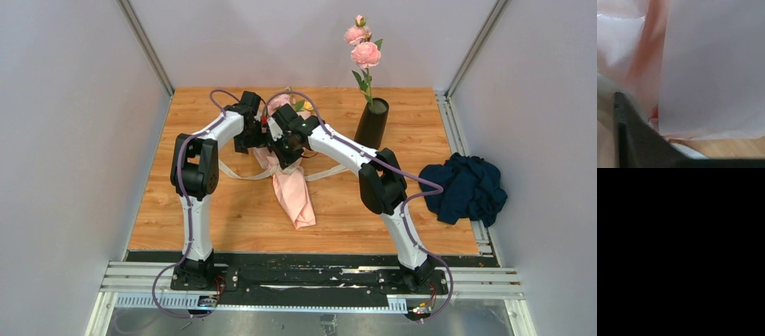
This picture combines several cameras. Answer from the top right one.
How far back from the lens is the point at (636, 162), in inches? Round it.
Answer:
about 3 in
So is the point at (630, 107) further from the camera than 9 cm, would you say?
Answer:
yes
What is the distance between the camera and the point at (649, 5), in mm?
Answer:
about 136 mm
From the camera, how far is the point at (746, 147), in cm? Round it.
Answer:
about 22 cm
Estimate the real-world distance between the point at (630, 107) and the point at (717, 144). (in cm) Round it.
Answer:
about 12 cm
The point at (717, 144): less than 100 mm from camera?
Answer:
no
